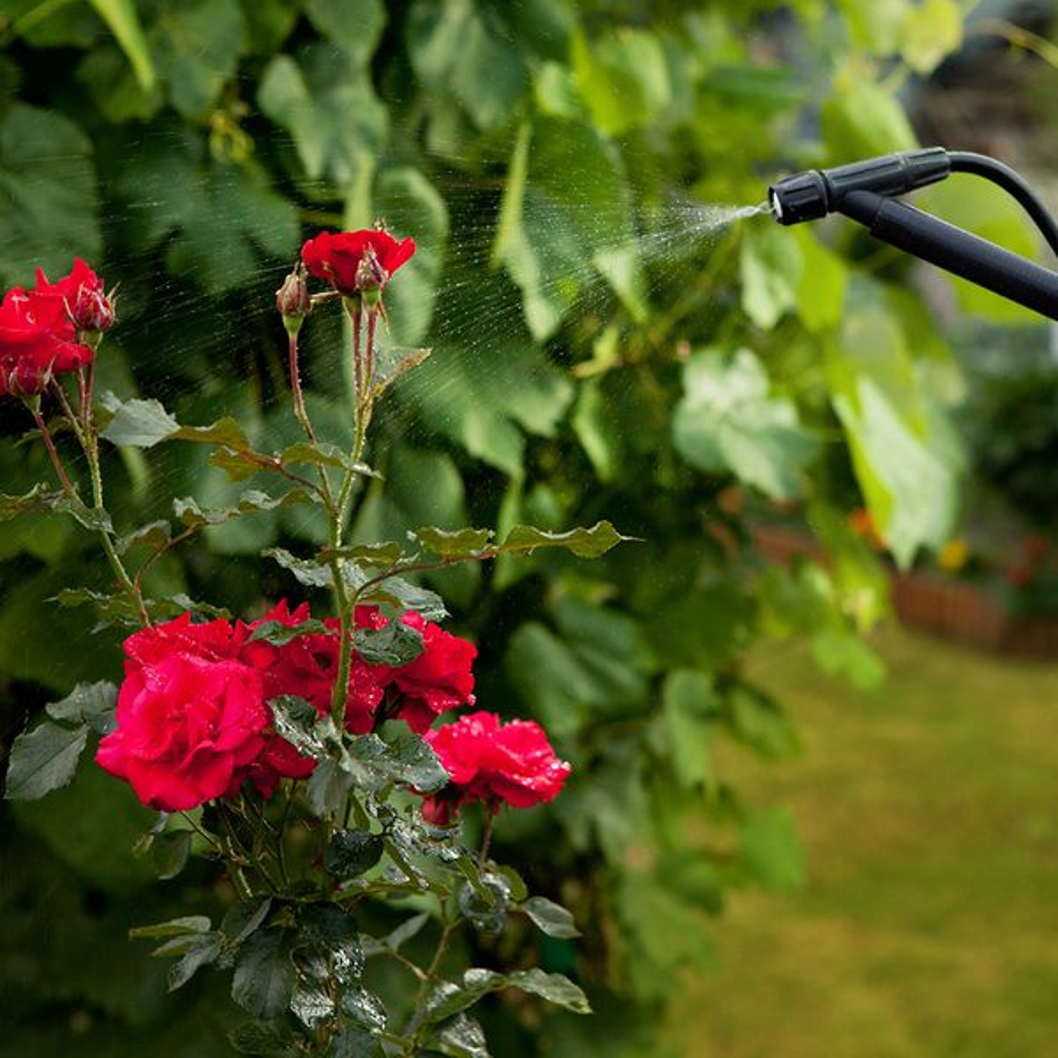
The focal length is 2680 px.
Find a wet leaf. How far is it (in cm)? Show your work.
Pixel: (263, 974)
Opposite edges: (260, 1016), (268, 930)
Size in pixels = √((268 - 260)² + (1016 - 930)²) = 86 px
Real size ≈ 4.2 cm
Distance from the camera = focal length × real size / size in pixels = 2680 × 4.2 / 86 = 130.9 cm
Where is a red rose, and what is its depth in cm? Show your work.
Pixel: (186, 729)
Opposite edges: (117, 776), (258, 676)
Size in pixels = √((258 - 117)² + (776 - 676)²) = 173 px
Real size ≈ 8.3 cm
Distance from the camera = focal length × real size / size in pixels = 2680 × 8.3 / 173 = 128.6 cm
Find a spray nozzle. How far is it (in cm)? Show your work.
Pixel: (850, 178)
Opposite edges: (769, 203), (949, 159)
Size in pixels = √((949 - 769)² + (203 - 159)²) = 185 px
Real size ≈ 9.4 cm
Distance from the camera = focal length × real size / size in pixels = 2680 × 9.4 / 185 = 136.2 cm
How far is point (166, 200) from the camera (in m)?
1.965
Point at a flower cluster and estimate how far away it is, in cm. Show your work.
Pixel: (235, 690)
Opposite edges: (101, 743), (475, 655)
Size in pixels = √((475 - 101)² + (743 - 655)²) = 384 px
Real size ≈ 18.6 cm
Distance from the camera = focal length × real size / size in pixels = 2680 × 18.6 / 384 = 129.8 cm
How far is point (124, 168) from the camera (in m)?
2.031
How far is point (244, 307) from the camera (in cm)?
198.3
